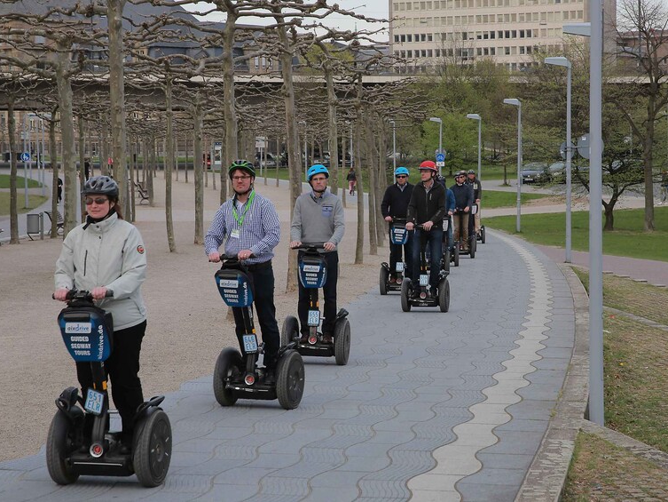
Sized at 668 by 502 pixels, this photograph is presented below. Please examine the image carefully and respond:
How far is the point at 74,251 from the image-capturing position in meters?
6.20

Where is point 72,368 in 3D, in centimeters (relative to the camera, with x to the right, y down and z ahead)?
(-254, 114, 1087)

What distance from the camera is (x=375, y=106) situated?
3244 cm

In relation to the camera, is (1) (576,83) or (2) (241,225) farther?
(1) (576,83)

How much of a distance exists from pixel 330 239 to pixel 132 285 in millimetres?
4587

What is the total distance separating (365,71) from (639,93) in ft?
88.7

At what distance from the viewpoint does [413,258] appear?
15.8m

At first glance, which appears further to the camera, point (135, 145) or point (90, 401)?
point (135, 145)

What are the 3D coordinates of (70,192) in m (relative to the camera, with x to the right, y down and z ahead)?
(-4.76, -1.06, 20.27)

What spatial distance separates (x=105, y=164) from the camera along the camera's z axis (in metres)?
50.5

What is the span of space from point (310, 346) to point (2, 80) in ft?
62.9

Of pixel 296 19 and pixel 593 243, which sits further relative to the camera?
pixel 296 19

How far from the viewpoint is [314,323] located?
10.6m

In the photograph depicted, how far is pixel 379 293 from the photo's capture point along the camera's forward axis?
19.1m

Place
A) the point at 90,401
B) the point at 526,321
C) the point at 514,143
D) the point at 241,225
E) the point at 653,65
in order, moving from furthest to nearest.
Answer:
the point at 514,143 > the point at 653,65 > the point at 526,321 > the point at 241,225 > the point at 90,401

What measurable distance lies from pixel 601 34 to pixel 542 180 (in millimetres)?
44965

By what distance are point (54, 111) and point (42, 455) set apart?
26.9m

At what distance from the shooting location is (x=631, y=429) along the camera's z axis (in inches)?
380

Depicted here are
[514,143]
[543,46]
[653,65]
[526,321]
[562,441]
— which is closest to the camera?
[562,441]

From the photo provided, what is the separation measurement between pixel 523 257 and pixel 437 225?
619 inches

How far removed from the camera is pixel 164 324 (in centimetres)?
1483

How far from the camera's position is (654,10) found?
1906 inches

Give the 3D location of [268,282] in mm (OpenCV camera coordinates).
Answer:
(-498, 236, 8513)
